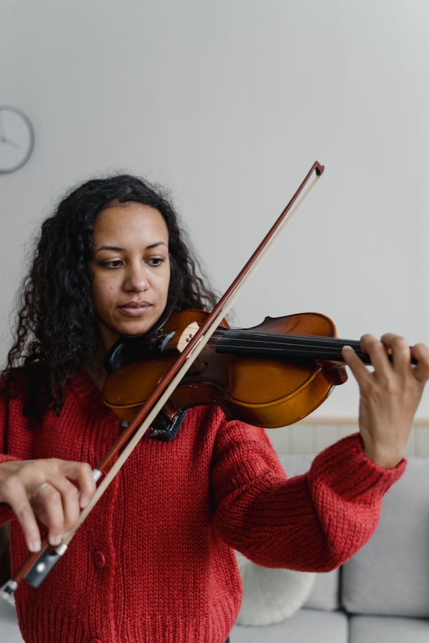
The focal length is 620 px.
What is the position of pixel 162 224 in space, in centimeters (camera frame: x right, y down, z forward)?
(-9, -17, 108)

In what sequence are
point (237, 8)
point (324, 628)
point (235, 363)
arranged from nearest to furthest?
point (235, 363)
point (324, 628)
point (237, 8)

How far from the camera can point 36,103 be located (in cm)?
253

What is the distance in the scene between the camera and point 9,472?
723 mm

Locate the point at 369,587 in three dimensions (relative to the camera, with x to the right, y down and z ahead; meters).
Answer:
(0.50, 0.85, 1.98)

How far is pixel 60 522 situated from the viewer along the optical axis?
2.02ft

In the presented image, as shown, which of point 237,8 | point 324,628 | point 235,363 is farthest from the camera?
point 237,8

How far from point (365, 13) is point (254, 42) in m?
0.40

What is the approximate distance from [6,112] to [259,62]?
105 cm

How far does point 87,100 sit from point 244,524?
2.07 metres

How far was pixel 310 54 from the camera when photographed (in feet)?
7.31

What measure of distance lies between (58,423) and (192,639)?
0.40 m

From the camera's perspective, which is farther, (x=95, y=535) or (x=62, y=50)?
(x=62, y=50)

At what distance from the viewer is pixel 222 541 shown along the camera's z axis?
97 cm

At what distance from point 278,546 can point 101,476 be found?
0.25 meters

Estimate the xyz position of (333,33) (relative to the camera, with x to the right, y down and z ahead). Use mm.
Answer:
(421, -1023, 2201)

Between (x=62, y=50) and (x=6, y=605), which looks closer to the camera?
(x=6, y=605)

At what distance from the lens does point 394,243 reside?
221 cm

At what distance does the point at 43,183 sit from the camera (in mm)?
2527

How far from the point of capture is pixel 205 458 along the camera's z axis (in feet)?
3.19

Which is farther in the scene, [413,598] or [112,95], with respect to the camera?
[112,95]

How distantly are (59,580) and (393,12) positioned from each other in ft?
6.81

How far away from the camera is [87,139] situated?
2.48m
